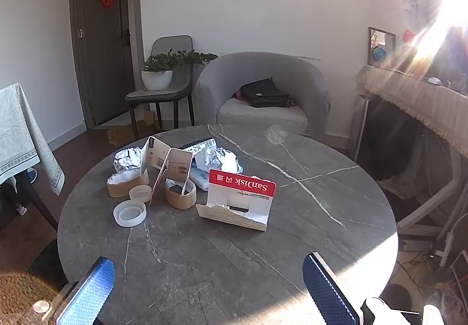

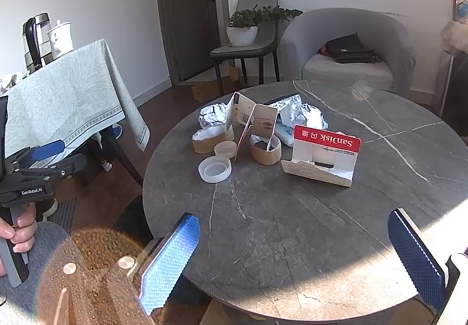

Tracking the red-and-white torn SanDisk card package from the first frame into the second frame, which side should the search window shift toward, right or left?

right

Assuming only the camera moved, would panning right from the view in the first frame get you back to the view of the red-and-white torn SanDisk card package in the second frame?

no

